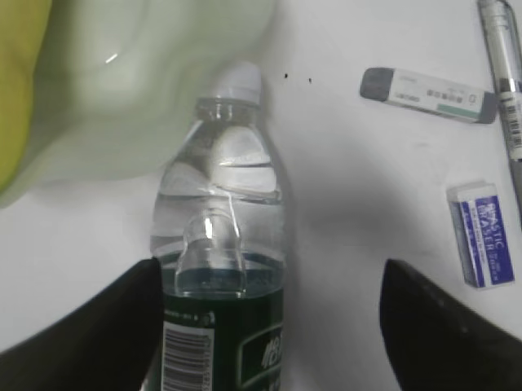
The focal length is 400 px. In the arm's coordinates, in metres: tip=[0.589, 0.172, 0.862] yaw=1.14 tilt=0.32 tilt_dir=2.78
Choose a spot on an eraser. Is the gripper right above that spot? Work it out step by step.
Eraser: at (474, 201)
Where the gripper would land: (270, 264)
Gap right in the picture ≈ 0.099 m
Gap up in the picture ≈ 0.022 m
Picture right, in the arm's axes = (cos(yaw), sin(yaw)) = (cos(1.14), sin(1.14)) = (0.418, 0.909)
Picture up, in the arm's axes = (-sin(yaw), cos(yaw)) = (-0.909, 0.418)
Move = gap right * picture right + gap up * picture up = 0.099 * (0.418, 0.909) + 0.022 * (-0.909, 0.418) = (0.021, 0.099) m
Goal = tip + move = (0.589, 0.172) + (0.021, 0.099) = (0.610, 0.271) m
Length of the move = sqrt(0.021^2 + 0.099^2) = 0.101 m
Lined up (within 0.02 m)? 0.101 >= 0.02, so no
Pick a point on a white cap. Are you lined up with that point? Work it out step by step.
White cap: at (238, 83)
Where the gripper would land: (270, 264)
Gap right in the picture ≈ -0.014 m
Gap up in the picture ≈ 0.073 m
Picture right, in the arm's axes = (cos(yaw), sin(yaw)) = (cos(1.14), sin(1.14)) = (0.418, 0.909)
Picture up, in the arm's axes = (-sin(yaw), cos(yaw)) = (-0.909, 0.418)
Move = gap right * picture right + gap up * picture up = -0.014 * (0.418, 0.909) + 0.073 * (-0.909, 0.418) = (-0.072, 0.018) m
Goal = tip + move = (0.589, 0.172) + (-0.072, 0.018) = (0.517, 0.190) m
Length of the move = sqrt((-0.072)^2 + 0.018^2) = 0.074 m
Lined up (within 0.02 m)? 0.074 >= 0.02, so no
